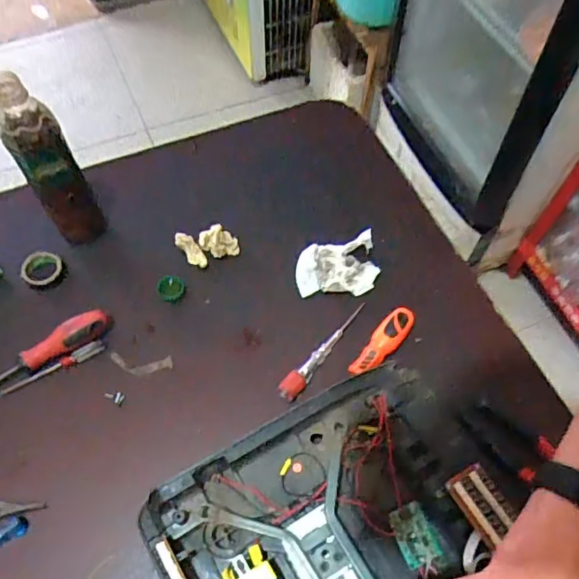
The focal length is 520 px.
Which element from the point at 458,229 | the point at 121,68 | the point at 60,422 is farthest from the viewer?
the point at 121,68

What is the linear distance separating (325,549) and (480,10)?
4.030 ft

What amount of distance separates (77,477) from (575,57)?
105.2 cm

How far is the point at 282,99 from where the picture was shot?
7.093 ft

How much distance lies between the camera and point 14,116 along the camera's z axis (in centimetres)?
55.7

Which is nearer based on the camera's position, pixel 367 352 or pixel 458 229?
pixel 367 352

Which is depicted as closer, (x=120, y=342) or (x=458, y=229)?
(x=120, y=342)

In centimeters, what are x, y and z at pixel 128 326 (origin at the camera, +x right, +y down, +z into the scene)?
(-18.7, 4.9, 62.0)

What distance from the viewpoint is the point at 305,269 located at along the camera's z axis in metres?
0.670

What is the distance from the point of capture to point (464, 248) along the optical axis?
1468 millimetres

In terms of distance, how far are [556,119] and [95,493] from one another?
3.595 ft

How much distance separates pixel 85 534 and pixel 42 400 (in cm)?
15.3

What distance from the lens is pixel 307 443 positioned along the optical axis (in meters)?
0.517

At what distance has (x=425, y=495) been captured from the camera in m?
0.486

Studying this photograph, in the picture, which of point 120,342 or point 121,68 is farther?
point 121,68

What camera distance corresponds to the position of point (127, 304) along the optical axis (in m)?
0.634

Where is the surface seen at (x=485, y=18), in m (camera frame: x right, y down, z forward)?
(0.454, -0.608, 1.250)

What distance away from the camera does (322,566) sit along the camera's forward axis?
438 millimetres

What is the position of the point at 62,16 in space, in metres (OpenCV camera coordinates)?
(-0.920, -1.090, 2.323)

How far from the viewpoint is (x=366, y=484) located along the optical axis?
1.620ft

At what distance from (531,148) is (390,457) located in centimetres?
97.1

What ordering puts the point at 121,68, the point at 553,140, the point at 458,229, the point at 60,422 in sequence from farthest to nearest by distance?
the point at 121,68 > the point at 458,229 > the point at 553,140 > the point at 60,422

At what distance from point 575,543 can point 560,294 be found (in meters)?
1.198
